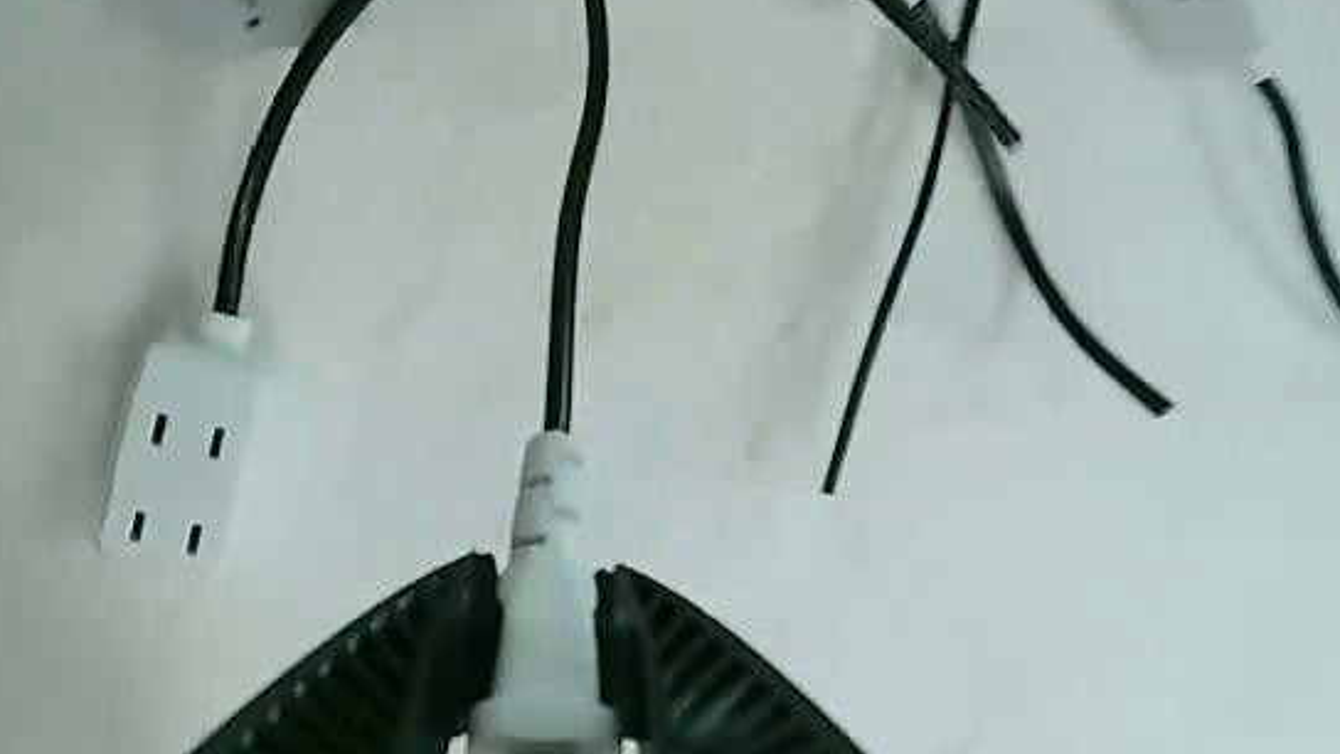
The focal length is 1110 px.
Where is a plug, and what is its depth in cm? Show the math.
Location: (193, 400)
Edge pixels: (160, 558), (210, 314)
Span in pixels = sqrt((210 - 160)^2 + (558 - 314)^2) = 249 px
Real span: about 5.7 cm
Depth = focal length * real span / span in pixels = 1110 * 5.7 / 249 = 25.4 cm
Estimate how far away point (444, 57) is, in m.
0.252
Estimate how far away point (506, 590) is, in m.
0.134
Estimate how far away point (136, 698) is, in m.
0.258
